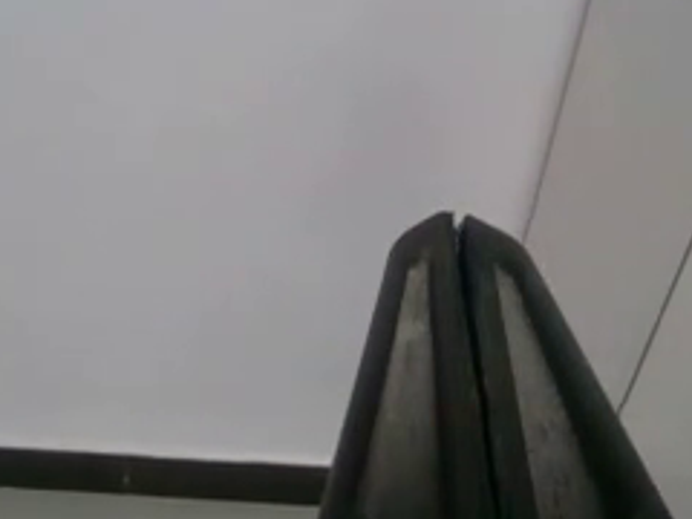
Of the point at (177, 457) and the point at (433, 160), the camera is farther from the point at (177, 457).
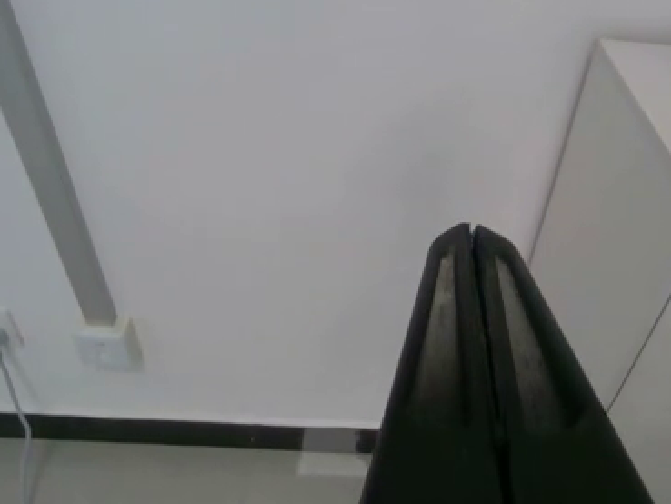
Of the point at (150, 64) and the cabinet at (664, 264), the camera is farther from the point at (150, 64).
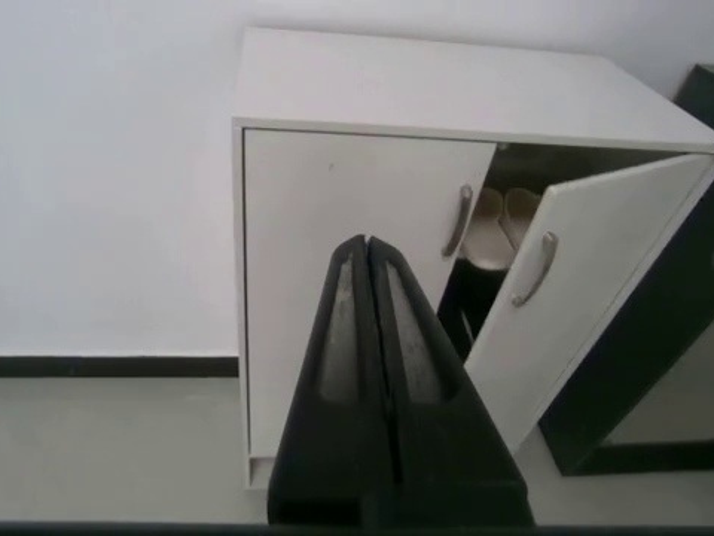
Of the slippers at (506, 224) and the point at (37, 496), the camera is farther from the point at (37, 496).
